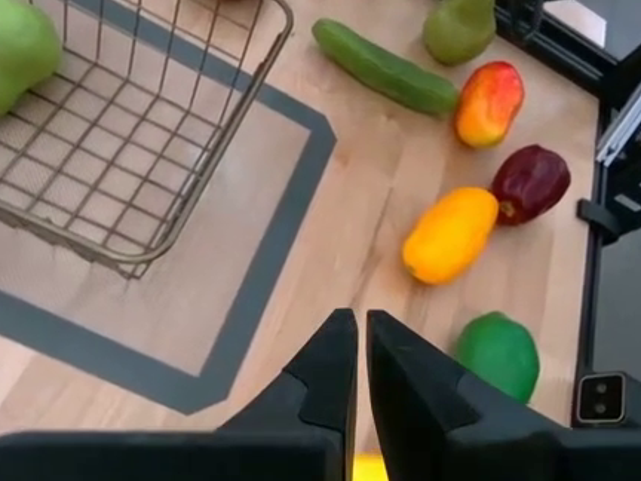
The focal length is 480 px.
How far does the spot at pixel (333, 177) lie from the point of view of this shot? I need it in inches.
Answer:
17.4
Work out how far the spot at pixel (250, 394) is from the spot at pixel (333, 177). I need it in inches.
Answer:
8.0
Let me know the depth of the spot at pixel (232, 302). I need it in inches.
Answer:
14.3
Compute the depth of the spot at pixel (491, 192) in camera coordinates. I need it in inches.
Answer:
18.6
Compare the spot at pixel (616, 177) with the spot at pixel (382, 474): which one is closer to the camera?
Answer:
spot at pixel (382, 474)
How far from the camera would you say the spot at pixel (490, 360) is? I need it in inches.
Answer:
14.2
